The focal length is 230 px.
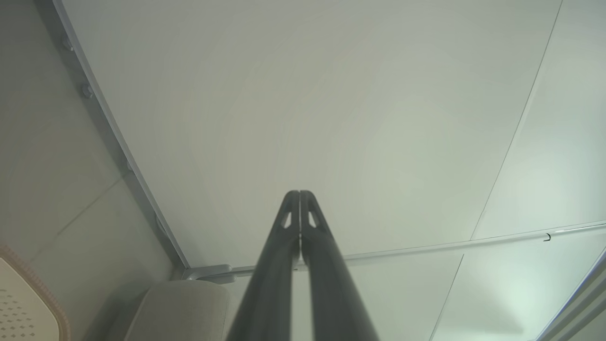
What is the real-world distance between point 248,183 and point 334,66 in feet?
1.378

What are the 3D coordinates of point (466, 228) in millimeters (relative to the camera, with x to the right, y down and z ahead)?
(642, 185, 896)

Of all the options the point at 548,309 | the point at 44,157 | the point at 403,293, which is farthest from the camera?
the point at 548,309

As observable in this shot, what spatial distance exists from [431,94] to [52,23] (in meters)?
0.972

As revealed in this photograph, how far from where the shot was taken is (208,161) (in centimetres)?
68.8

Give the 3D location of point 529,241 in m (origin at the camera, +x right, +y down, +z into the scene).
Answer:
(0.975, 0.261, 0.951)

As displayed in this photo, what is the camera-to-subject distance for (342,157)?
70.8cm

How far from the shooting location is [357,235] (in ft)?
2.924

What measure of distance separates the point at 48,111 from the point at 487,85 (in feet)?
3.585

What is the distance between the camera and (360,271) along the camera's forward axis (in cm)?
100.2

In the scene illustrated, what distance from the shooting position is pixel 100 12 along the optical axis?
47.5 cm

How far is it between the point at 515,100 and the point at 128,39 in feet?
3.335

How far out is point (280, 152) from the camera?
0.685 metres

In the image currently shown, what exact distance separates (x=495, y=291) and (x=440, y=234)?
2.045ft

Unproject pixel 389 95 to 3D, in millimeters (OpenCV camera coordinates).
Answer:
(232, -229, 614)

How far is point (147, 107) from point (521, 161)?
1.148 m

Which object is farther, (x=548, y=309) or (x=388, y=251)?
(x=548, y=309)

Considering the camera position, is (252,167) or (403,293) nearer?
(252,167)

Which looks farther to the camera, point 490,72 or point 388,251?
point 388,251

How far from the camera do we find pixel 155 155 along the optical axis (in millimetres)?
665

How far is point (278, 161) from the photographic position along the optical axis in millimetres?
701

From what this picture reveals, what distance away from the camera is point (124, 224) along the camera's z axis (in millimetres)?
703

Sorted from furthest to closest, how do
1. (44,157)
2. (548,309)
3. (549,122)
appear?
(548,309) → (549,122) → (44,157)
